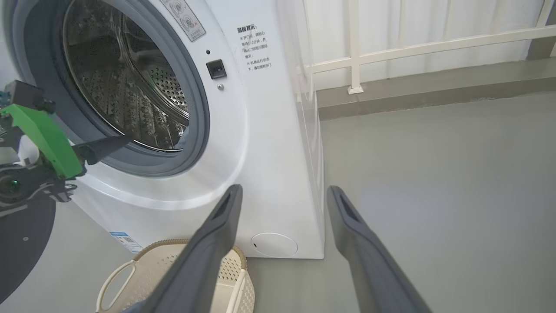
Q: Let me check the distance from the surface at [55, 137] to the surface at [329, 73]. Give it in inches. Reply in plain English.
A: The surface at [55, 137] and the surface at [329, 73] sit about 39.8 inches from each other.
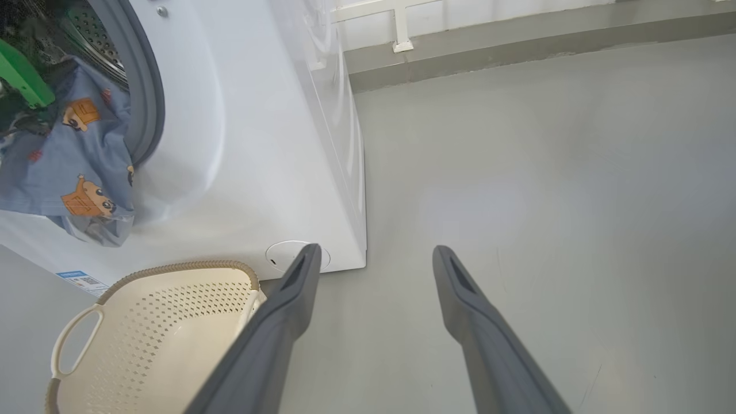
Q: Let me check the distance from the surface at [338, 133] to the surface at [529, 205]. Give it in inches. Reply in plain English.
A: The surface at [338, 133] and the surface at [529, 205] sit about 15.6 inches from each other.
